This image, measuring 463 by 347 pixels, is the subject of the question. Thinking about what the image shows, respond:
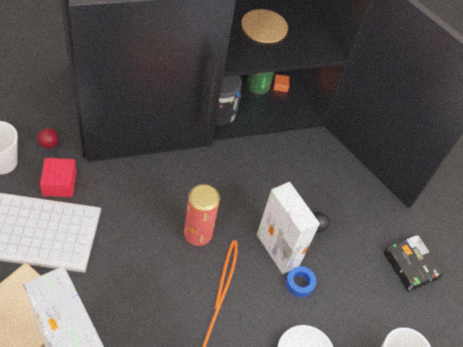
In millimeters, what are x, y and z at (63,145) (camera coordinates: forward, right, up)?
(1227, -340, 56)

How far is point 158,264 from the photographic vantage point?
1.102m

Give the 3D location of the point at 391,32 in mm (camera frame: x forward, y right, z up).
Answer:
(1062, 280, 246)

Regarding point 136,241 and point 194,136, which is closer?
point 136,241

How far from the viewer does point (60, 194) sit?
1154mm

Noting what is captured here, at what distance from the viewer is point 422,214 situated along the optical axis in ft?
4.072

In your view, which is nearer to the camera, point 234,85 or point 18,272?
point 18,272

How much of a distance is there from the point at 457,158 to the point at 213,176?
0.548m

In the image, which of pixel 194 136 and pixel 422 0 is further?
pixel 422 0

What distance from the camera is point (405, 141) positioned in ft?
3.801

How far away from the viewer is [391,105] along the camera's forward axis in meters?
1.144

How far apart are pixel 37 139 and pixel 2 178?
101 millimetres

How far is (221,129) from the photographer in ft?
4.235

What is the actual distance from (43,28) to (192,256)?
2.223 feet

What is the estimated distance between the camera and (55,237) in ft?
3.582

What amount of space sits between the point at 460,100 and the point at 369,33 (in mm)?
210

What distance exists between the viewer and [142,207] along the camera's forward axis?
3.827 feet

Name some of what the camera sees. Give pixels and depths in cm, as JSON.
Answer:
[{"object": "ball", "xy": [48, 138], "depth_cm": 118.9}]
